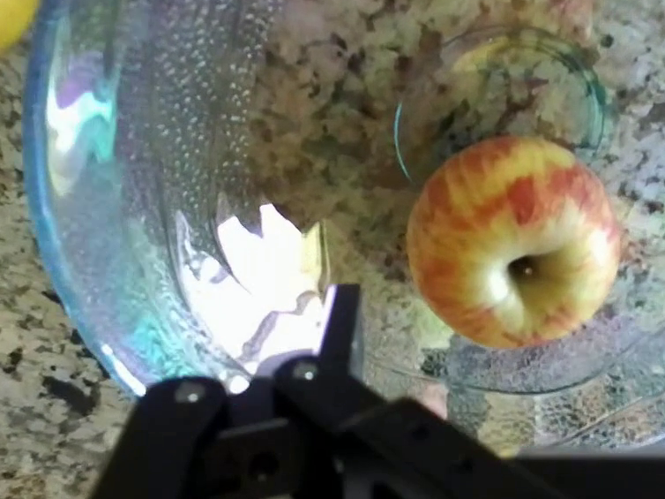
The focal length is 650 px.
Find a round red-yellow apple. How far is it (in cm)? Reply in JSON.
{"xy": [516, 236], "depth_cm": 22.6}
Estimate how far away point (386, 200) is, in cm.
29.7
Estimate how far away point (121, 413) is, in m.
0.369
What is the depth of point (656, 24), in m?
0.257
